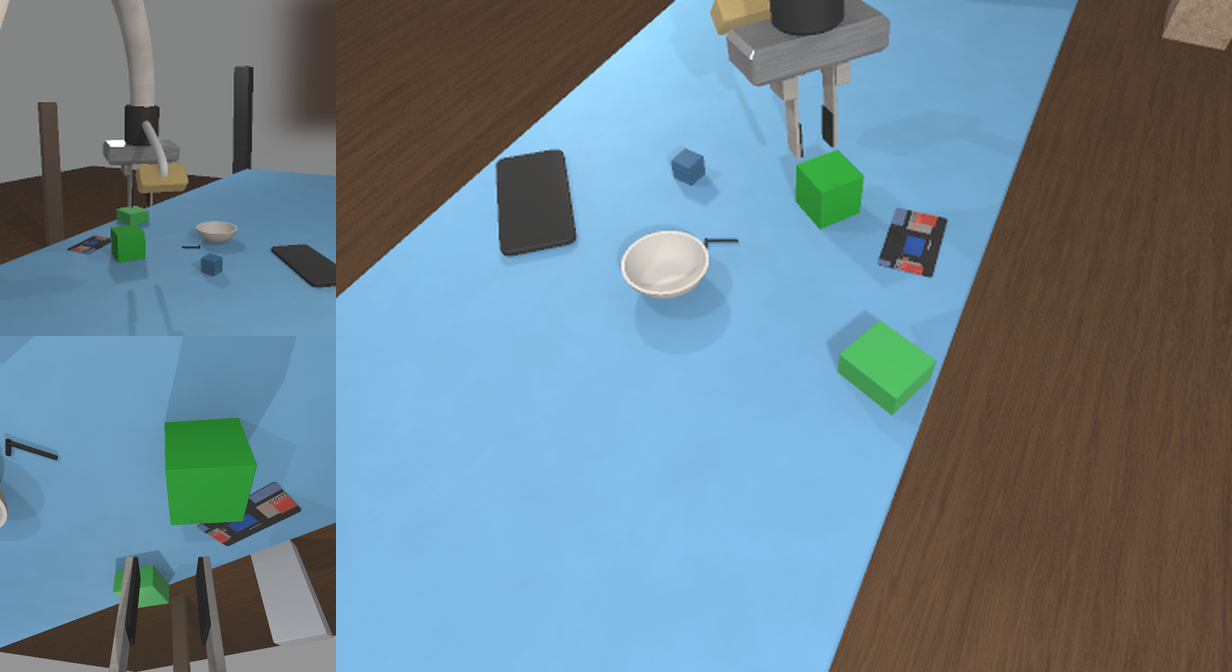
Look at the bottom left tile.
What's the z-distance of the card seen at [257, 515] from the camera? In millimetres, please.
239 millimetres
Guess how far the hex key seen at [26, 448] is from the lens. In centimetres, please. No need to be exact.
18 centimetres
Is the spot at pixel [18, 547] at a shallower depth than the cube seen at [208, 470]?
No
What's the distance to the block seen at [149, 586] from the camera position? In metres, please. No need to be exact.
0.29 metres
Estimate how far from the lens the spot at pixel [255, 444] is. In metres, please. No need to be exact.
0.18 metres
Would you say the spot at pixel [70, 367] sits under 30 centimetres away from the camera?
Yes
